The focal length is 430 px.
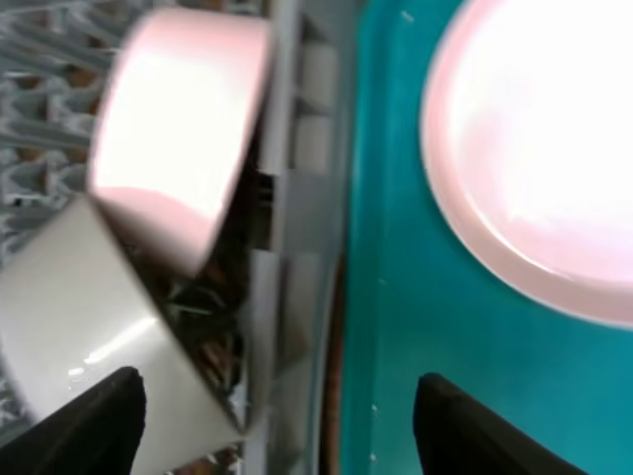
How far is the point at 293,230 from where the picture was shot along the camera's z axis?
0.571 ft

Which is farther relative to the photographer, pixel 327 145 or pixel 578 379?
pixel 578 379

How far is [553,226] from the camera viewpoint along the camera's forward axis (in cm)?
22.0

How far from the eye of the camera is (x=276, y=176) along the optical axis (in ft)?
0.53

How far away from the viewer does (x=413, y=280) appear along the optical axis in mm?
245

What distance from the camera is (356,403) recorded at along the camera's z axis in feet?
0.82

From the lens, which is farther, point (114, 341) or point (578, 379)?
point (578, 379)

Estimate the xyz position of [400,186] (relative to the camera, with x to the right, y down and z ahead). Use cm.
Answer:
(4.6, -2.8, 24.5)

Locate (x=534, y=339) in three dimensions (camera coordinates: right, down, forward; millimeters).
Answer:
(112, 53, 229)

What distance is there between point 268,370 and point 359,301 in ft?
0.30

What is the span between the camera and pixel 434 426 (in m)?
0.09

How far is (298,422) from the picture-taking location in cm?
21.0

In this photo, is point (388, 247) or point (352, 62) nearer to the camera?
point (352, 62)

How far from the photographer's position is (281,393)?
195mm

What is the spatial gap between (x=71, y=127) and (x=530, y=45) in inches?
11.54

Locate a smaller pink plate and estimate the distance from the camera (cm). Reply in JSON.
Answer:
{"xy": [181, 132], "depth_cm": 14.2}

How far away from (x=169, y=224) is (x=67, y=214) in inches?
1.38

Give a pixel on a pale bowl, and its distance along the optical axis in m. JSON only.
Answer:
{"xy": [83, 317], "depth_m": 0.123}

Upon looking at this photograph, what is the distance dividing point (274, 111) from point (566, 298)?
161mm
